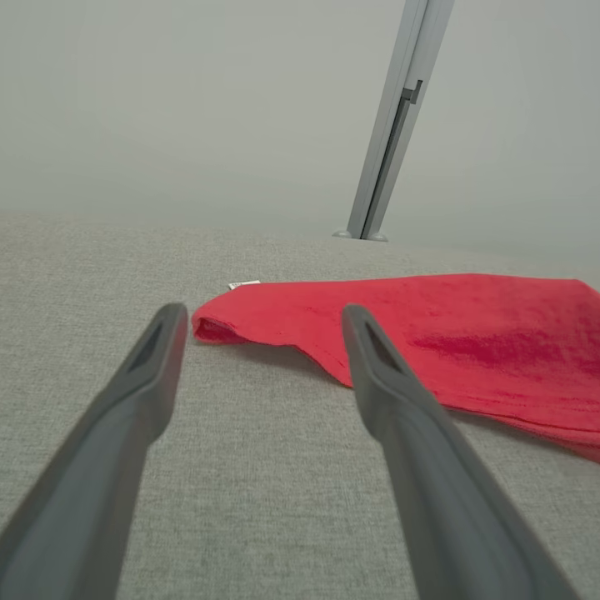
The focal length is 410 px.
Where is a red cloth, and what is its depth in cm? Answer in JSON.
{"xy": [532, 355], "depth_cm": 23.9}
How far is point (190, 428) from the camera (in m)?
0.210
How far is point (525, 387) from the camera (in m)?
0.237
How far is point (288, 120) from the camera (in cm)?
64.7
